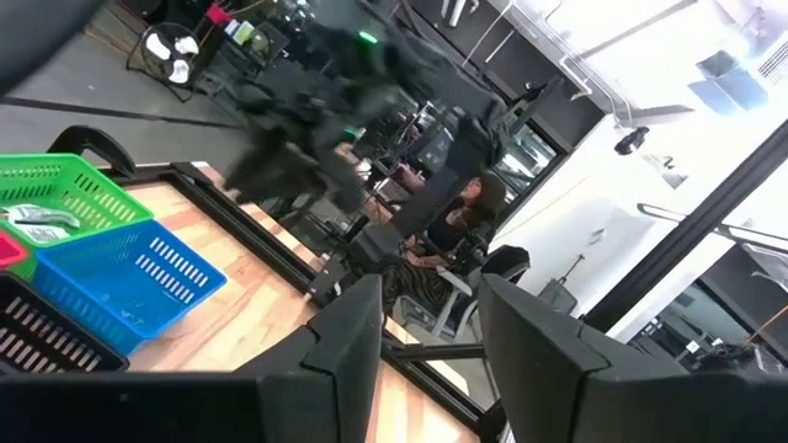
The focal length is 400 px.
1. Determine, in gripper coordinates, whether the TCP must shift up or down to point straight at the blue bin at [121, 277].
Down
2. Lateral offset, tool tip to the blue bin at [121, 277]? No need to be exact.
Left: 31 centimeters
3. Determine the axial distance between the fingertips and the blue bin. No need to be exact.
~29 centimeters
